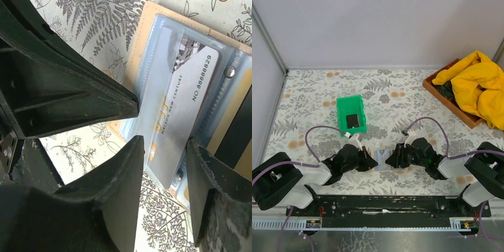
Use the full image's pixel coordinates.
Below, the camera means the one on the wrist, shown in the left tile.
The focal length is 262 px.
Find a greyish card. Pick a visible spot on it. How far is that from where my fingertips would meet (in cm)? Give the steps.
Where the fingertips would meet: at (163, 142), depth ≈ 14.9 cm
Greyish card: at (181, 107), depth ≈ 16.0 cm
Ahead = object depth − fingertip depth = 16.0 − 14.9 = 1.1 cm
Right of the fingertips ≈ 1.1 cm
Down from the fingertips ≈ -2.0 cm
Distance = √(ahead² + right² + down²) = √(1.1² + 1.1² + (-2.0)²) = 2.5 cm
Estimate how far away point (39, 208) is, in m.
0.034
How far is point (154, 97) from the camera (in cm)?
17.6
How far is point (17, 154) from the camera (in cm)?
34.3
